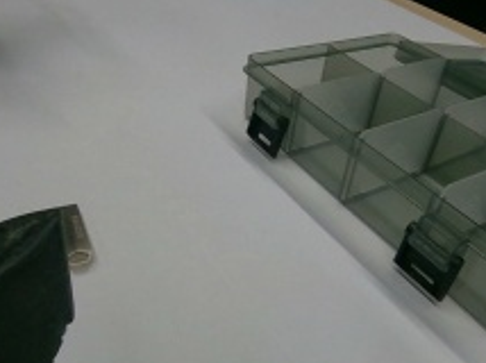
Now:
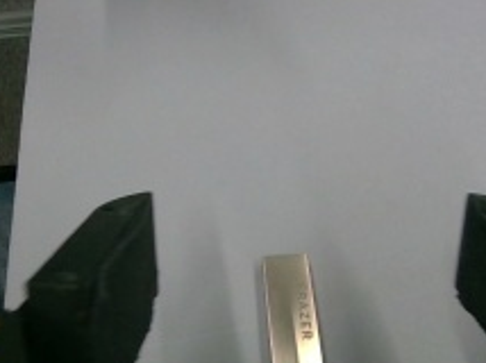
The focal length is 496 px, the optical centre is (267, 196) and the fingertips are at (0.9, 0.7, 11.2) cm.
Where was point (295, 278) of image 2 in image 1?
[73, 214]
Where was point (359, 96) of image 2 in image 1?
[105, 130]
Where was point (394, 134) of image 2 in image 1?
[128, 146]
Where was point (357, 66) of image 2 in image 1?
[103, 116]
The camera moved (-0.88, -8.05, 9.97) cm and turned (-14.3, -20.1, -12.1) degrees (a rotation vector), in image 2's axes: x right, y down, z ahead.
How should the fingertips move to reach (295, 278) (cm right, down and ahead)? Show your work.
Same point in image 1: (73, 214)
Lens distortion: small
With the camera's turn undone = (73, 214) rotated by (14.3, 20.1, 12.1) degrees = (266, 69)
Parallax in y = 69 - 278 = -209 px
Pixels from centre = 69 - 196 = -127 px
Depth = (focal length * move down - pixels from centre * move ahead) / parallax = (496 * (-8.05) - (-127) * 9.97) / (-209) = (-3992.8 - (-1266.19)) / (-209) = -2726.61 / (-209) = 13.0 cm
Right of the camera = (x - centre x) * depth / focal length = (295 - 267) * 13.0 / 496 = 0.7 cm
Down from the camera = (y - centre y) * depth / focal length = (278 - 196) * 13.0 / 496 = 2.1 cm
From the fingertips = (right, down, depth) - fingertips = (0.7, 2.1, 13.0) - (0.9, 0.7, 11.2) = (-0.2, 1.4, 1.8) cm
Would the fingertips close on that exact spot? no
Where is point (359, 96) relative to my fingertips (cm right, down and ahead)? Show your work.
Same point in image 1: (105, 130)
Lens distortion: small
With the camera's turn undone = (105, 130) rotated by (14.3, 20.1, 12.1) degrees = (310, -13)
Parallax in y = -13 - 96 = -109 px
Pixels from centre = -13 - 196 = -209 px
Depth = (focal length * move down - pixels from centre * move ahead) / parallax = (496 * (-8.05) - (-209) * 9.97) / (-109) = (-3992.8 - (-2083.73)) / (-109) = -1909.07 / (-109) = 17.5 cm
Right of the camera = (x - centre x) * depth / focal length = (359 - 267) * 17.5 / 496 = 3.2 cm
Down from the camera = (y - centre y) * depth / focal length = (96 - 196) * 17.5 / 496 = -3.5 cm
From the fingertips = (right, down, depth) - fingertips = (3.2, -3.5, 17.5) - (0.9, 0.7, 11.2) = (2.3, -4.2, 6.3) cm
Would the fingertips close on that exact spot? no
